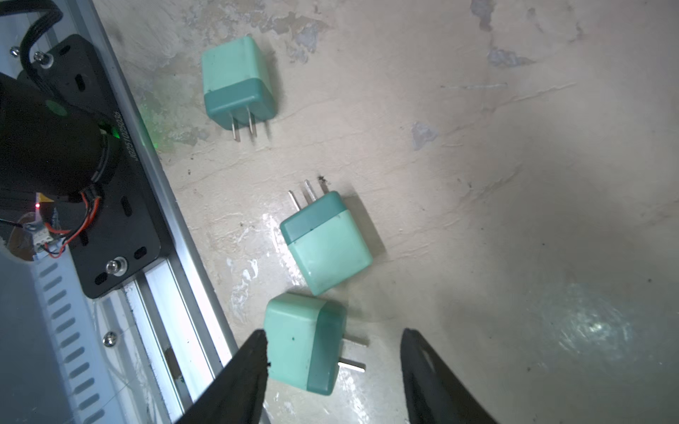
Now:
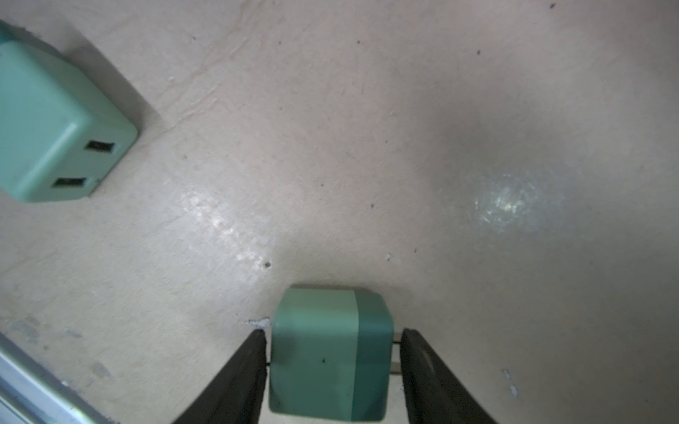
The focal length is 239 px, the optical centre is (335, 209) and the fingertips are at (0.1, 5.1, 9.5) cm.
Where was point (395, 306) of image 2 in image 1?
out of view
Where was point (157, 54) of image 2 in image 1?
[396, 212]
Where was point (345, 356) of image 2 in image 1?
out of view
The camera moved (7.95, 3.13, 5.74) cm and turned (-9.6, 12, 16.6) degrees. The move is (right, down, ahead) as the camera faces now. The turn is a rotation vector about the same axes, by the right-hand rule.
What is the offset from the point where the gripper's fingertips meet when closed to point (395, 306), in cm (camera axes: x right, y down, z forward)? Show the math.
Same point in image 1: out of view, so can't triangulate
Depth ~ 11.6 cm
Right of the camera ~ 2.9 cm
Down from the camera ~ 4.4 cm
From the fingertips = (right, down, depth) - fingertips = (2.9, 4.4, 11.6) - (0.1, 5.1, 9.5) = (2.8, -0.7, 2.1) cm
Between the fingers? no
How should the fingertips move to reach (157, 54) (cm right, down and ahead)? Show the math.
Same point in image 1: (396, 212)
Lens distortion: small
Corrected for the turn = (396, 212) rotated by (9.6, -12, -16.6) degrees = (338, 162)
Disparity in x = 338 - 157 = 181 px
Pixels from centre = 338 - 335 = 3 px
Depth = (focal length * move right - pixels from centre * move ahead) / disparity = (239 * 7.95 - 3 * 5.74) / 181 = (1900.05 - 17.22) / 181 = 1882.83 / 181 = 10.4 cm
Right of the camera ~ -7.8 cm
Down from the camera ~ -6.3 cm
From the fingertips = (right, down, depth) - fingertips = (-7.8, -6.3, 10.4) - (0.1, 5.1, 9.5) = (-7.9, -11.4, 0.9) cm
Between the fingers? no
